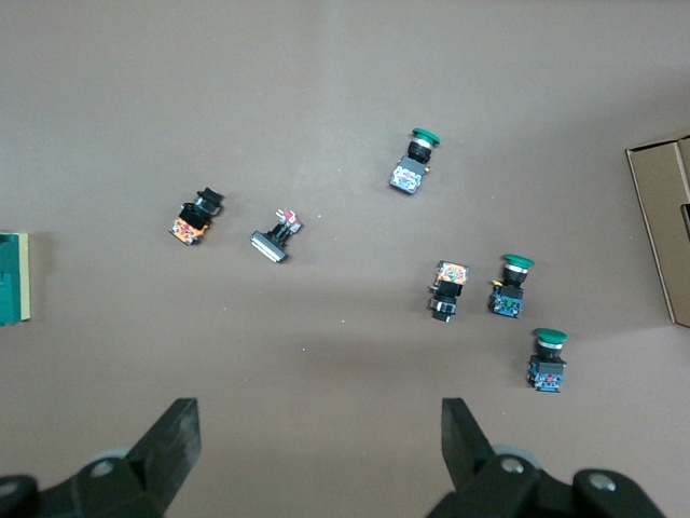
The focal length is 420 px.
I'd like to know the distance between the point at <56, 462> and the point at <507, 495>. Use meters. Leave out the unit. 0.717
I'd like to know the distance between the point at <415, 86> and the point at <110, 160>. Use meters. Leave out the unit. 0.415
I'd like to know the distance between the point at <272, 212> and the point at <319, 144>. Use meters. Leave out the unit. 0.109
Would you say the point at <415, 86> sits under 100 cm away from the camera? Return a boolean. true
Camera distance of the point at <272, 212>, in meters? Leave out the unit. 0.554
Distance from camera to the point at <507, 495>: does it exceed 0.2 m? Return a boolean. false
